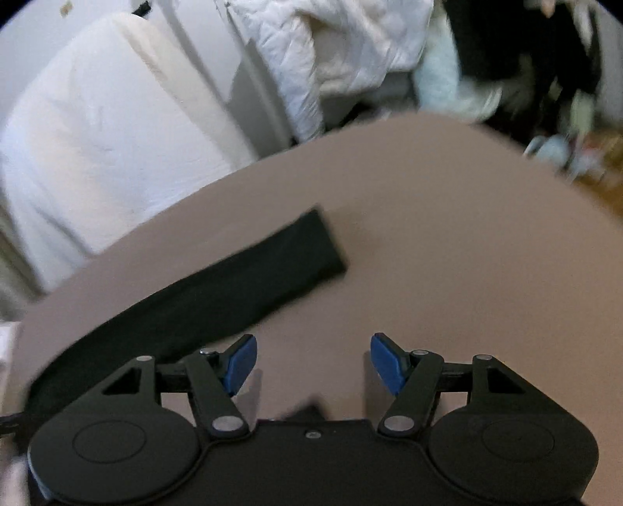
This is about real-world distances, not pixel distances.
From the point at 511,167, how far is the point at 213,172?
651mm

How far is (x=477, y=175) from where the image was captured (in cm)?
25.3

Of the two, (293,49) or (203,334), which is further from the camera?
(293,49)

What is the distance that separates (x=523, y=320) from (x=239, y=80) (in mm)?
901

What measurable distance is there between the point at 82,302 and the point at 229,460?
0.491 meters

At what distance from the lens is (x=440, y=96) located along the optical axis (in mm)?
636

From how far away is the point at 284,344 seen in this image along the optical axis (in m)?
0.198

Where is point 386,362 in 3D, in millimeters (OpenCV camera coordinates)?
(27, 36, 105)

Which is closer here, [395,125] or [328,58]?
[395,125]

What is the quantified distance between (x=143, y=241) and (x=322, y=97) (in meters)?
0.595

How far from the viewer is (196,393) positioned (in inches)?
2.59

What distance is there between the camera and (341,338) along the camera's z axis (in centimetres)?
18.7

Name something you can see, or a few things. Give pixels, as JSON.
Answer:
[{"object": "clutter", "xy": [565, 144]}]

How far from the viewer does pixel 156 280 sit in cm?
31.4

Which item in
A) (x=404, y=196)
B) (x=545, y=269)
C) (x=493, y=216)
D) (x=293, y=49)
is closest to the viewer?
(x=545, y=269)

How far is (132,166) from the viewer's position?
0.608m

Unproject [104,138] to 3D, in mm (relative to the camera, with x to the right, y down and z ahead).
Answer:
(-555, -343, 548)

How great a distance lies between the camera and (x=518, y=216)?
0.656 ft
